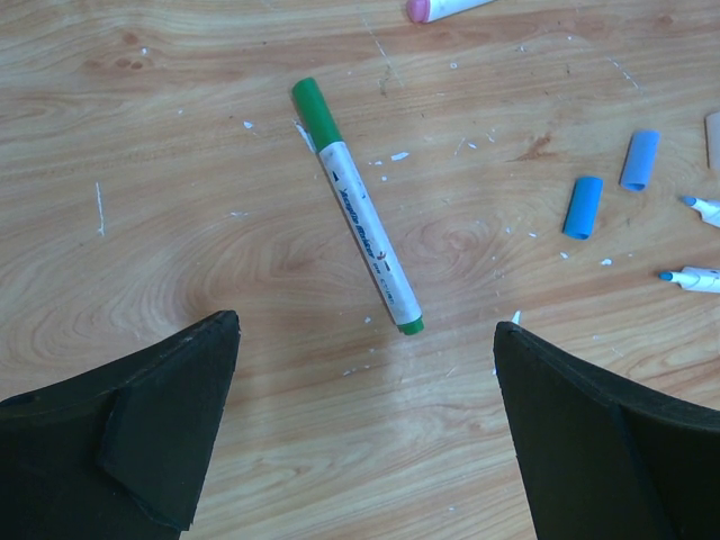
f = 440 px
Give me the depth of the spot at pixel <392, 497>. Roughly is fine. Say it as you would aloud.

two hundred eight millimetres

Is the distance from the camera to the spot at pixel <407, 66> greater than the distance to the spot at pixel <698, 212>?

nope

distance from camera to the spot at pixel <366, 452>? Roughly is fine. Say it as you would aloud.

two hundred five millimetres

